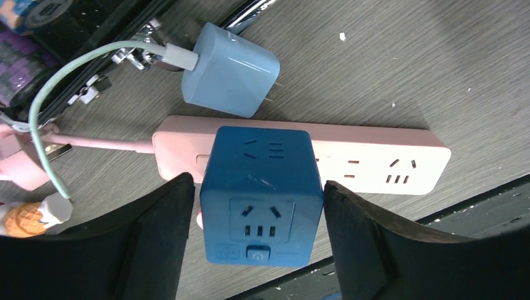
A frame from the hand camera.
1. Suppose a robot must pull the pink power strip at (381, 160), not push it, so it ends up further off-centre in the image. Which side of the pink power strip should the gripper hold, right or left?
A: left
B: right
B: right
2. If the gripper always grabs whichever remaining object is closest to the camera, would it grab the pink power strip earlier than the dark blue cube socket adapter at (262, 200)?
A: no
B: yes
A: no
3. To shift a digital zoom from framing the light blue charger plug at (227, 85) to framing the pink power strip, which horizontal direction must the view pan in the image, left or right?
A: right
B: left
A: right
4. Treated as a south-up map, would the pink power strip lie to the north of the light blue charger plug?
A: no
B: yes
B: yes
5. If objects in the photo were listed from top to bottom, which of the dark blue cube socket adapter or the light blue charger plug would come later?
A: the dark blue cube socket adapter
B: the light blue charger plug
A: the dark blue cube socket adapter
6. Judging sizes from this photo as if everything were the same distance away, would you overestimate or underestimate the size of the dark blue cube socket adapter relative to the pink power strip?
A: overestimate
B: underestimate
A: overestimate
